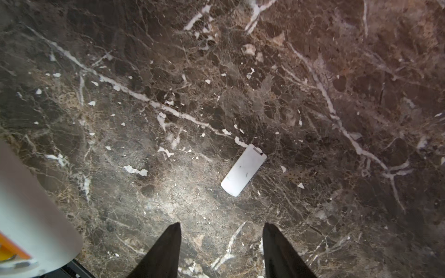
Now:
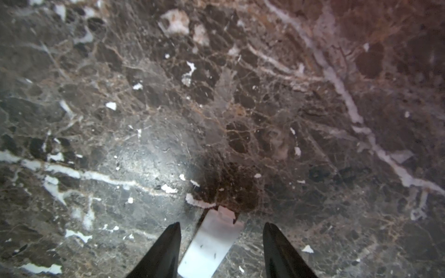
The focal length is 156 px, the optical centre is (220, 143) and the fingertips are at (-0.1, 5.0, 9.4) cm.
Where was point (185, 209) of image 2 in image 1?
[233, 146]
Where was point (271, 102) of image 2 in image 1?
[289, 94]
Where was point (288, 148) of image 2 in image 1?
[295, 120]
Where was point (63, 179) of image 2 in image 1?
[169, 115]
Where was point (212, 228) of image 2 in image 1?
[248, 155]
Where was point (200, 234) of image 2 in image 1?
[241, 157]
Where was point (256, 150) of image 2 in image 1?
[278, 118]
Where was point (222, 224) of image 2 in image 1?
[255, 153]
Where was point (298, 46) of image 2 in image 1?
[305, 70]
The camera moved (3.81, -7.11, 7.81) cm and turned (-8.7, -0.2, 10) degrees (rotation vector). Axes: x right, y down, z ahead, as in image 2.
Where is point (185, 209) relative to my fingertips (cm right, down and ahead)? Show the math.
In image 1: (233, 146)
Lens distortion: small
Without the rotation = (233, 146) rotated by (8.7, 0.2, -10) degrees = (232, 120)
Disparity in y = 120 - 209 = -89 px
Pixels from centre = 120 - 143 = -23 px
Depth = (focal length * move down - pixels from centre * move ahead) / disparity = (156 * (-7.11) - (-23) * 7.81) / (-89) = (-1109.16 - (-179.63)) / (-89) = -929.53 / (-89) = 10.4 cm
Right of the camera ~ -2.3 cm
Down from the camera ~ 4.1 cm
From the fingertips = (right, down, depth) - fingertips = (-2.3, 4.1, 10.4) - (-0.1, 5.0, 9.4) = (-2.2, -0.9, 1.0) cm
Between the fingers? maybe
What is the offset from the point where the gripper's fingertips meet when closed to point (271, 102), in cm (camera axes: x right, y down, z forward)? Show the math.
In image 1: (289, 94)
Lens distortion: small
Without the rotation = (289, 94) rotated by (8.7, 0.2, -10) degrees = (282, 54)
Disparity in y = 54 - 102 = -48 px
Pixels from centre = 54 - 143 = -89 px
Depth = (focal length * move down - pixels from centre * move ahead) / disparity = (156 * (-7.11) - (-89) * 7.81) / (-48) = (-1109.16 - (-695.09)) / (-48) = -414.07 / (-48) = 8.6 cm
Right of the camera = (x - centre x) * depth / focal length = (271 - 220) * 8.6 / 156 = 2.8 cm
Down from the camera = (y - centre y) * depth / focal length = (102 - 143) * 8.6 / 156 = -2.3 cm
From the fingertips = (right, down, depth) - fingertips = (2.8, -2.3, 8.6) - (-0.1, 5.0, 9.4) = (2.9, -7.3, -0.8) cm
Between the fingers? no
